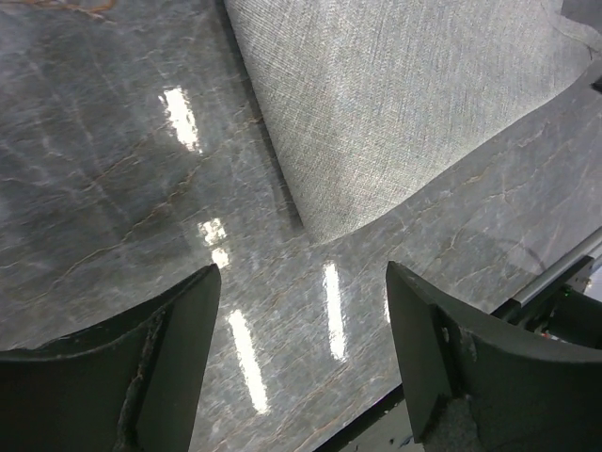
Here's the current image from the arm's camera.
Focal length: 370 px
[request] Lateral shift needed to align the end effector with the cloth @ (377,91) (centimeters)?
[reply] Maybe 3.4 cm to the right.
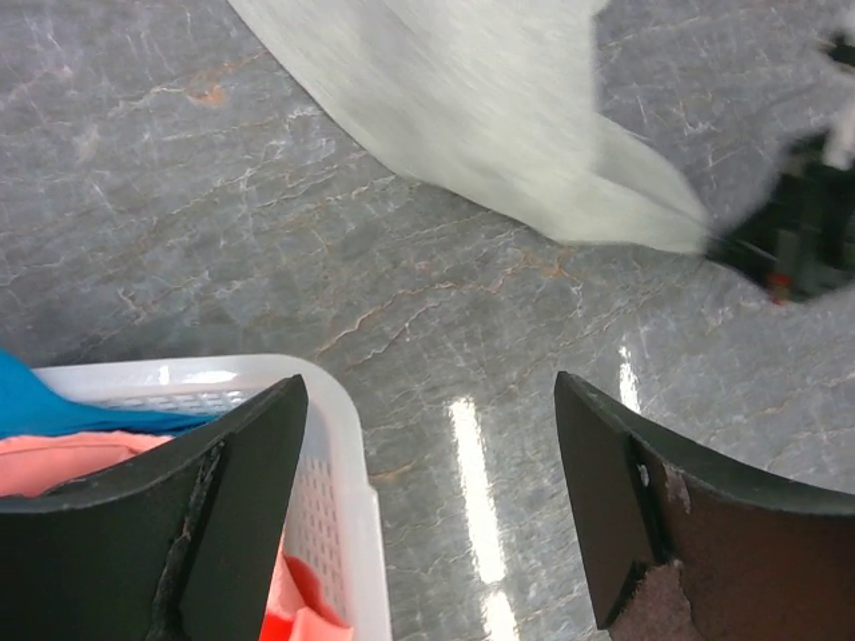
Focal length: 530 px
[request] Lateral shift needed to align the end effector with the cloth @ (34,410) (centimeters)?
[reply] Maybe 15.5 cm to the left.
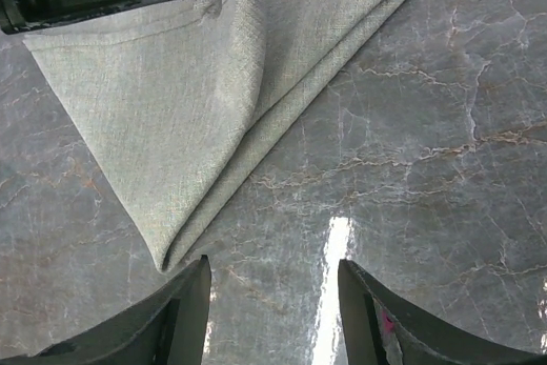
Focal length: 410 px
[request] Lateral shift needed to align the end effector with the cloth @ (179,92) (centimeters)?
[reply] Maybe 6.9 cm to the left.
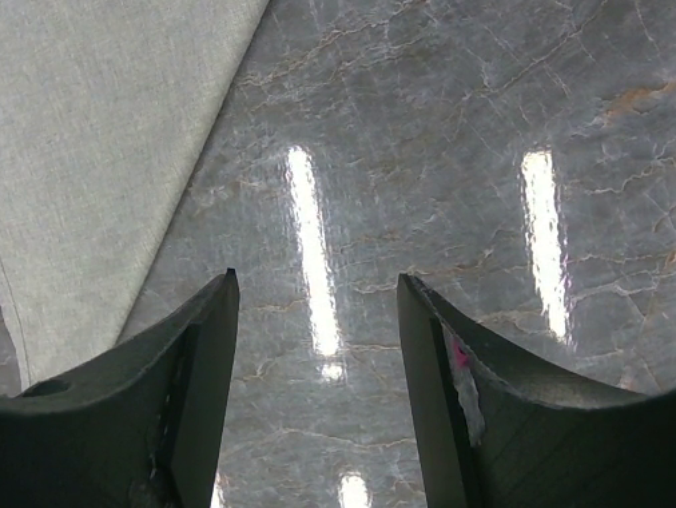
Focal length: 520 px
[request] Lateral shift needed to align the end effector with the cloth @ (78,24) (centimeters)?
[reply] Maybe 16.3 cm to the left.
